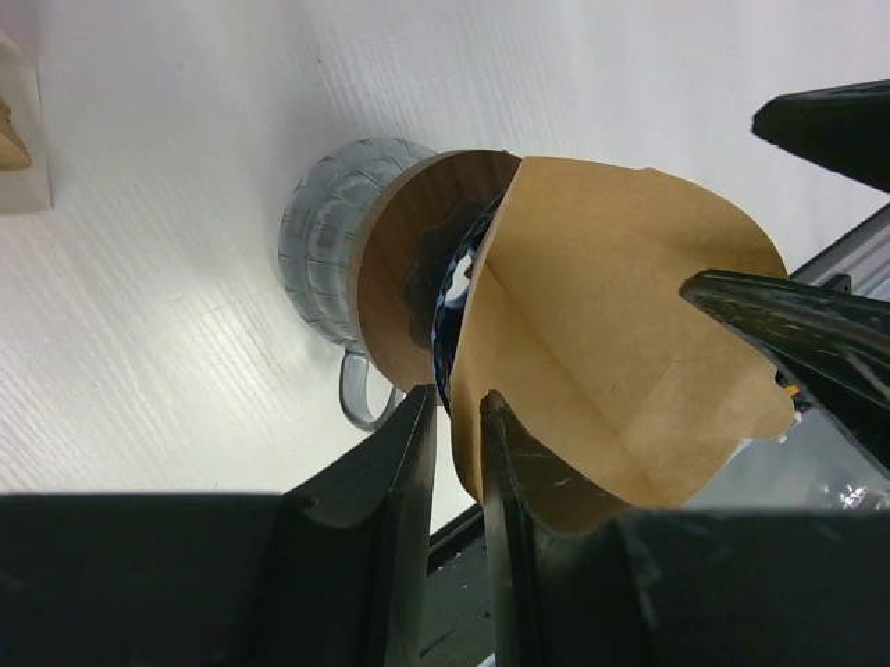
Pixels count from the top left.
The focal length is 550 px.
Input: Robot, how far forward along the approach axis is the coffee filter near column 626, row 361 from your fingertips? Tell me briefly.
Output: 2.7 centimetres in the pointing direction.
Input: Is the coffee filter near column 626, row 361 to the gripper's left or to its right? Tell me briefly.
Output: For the coffee filter near column 626, row 361, it's right.
